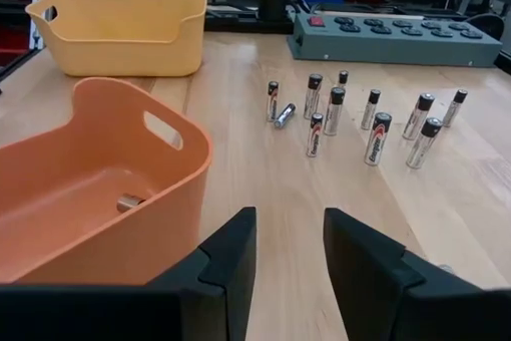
Would the part of the orange tray seen at (x=35, y=229) be in the half of this photo touching the neighbouring image if the neighbour went on the right?
no

To bring the small battery seen at (x=425, y=100) horizontally closer to the copper-and-black battery seen at (x=316, y=78), is moving it leftward in the image the wrong way?
no

Placing a thin print of this photo face up on a lightbox and looking down, which side would the small battery seen at (x=425, y=100) appear on: right or left?
right

